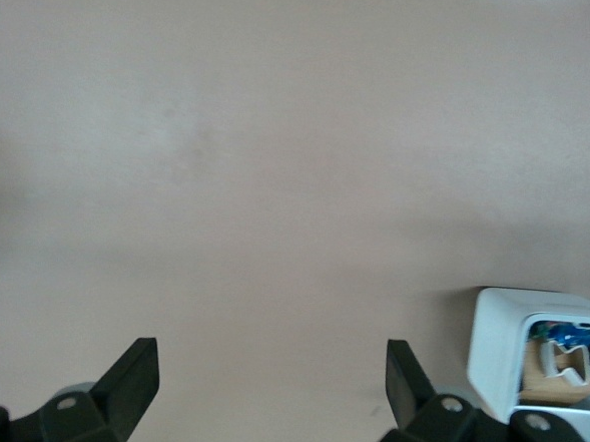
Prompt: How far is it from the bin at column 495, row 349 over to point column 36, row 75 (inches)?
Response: 26.6

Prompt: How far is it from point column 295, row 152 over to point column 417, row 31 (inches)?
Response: 8.6

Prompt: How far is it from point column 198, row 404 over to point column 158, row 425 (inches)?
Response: 2.7

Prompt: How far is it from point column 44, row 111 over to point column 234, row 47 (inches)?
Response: 10.5

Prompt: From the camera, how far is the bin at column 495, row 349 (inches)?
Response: 18.1

